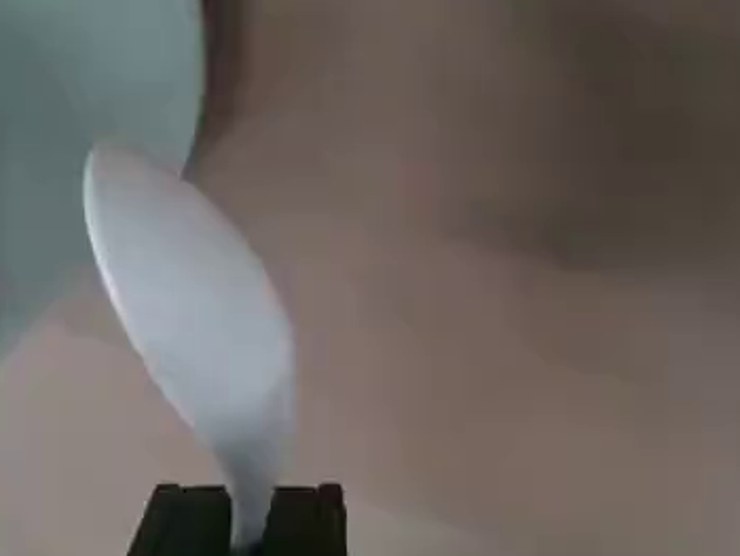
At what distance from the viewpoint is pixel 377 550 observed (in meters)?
0.470

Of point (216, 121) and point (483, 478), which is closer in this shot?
point (216, 121)

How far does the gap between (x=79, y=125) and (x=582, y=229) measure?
0.563 ft

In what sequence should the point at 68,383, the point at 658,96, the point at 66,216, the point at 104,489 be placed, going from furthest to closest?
the point at 104,489 > the point at 68,383 > the point at 658,96 > the point at 66,216

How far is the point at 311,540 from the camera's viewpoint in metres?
0.125

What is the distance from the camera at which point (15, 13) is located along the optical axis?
0.614ft

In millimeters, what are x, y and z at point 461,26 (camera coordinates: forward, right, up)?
(259, 28, 79)

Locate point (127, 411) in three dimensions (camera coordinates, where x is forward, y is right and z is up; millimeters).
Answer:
(472, -143, -78)

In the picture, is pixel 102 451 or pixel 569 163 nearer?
pixel 569 163

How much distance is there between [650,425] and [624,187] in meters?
0.113

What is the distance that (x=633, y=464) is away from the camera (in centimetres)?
35.5

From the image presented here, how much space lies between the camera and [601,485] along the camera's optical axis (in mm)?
369

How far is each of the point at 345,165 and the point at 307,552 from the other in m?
0.205

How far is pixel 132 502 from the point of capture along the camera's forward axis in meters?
0.540

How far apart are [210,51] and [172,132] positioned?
0.047 metres

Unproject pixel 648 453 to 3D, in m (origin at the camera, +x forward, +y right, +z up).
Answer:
(0.347, 0.114, -0.072)

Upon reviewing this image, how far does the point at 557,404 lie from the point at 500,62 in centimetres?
15.3

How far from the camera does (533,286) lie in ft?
1.029

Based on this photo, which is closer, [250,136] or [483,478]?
[250,136]

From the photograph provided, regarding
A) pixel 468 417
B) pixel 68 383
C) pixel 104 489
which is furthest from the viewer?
pixel 104 489

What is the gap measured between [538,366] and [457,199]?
83mm

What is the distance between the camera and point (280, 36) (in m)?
0.283

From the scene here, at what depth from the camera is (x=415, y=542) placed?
0.449 m
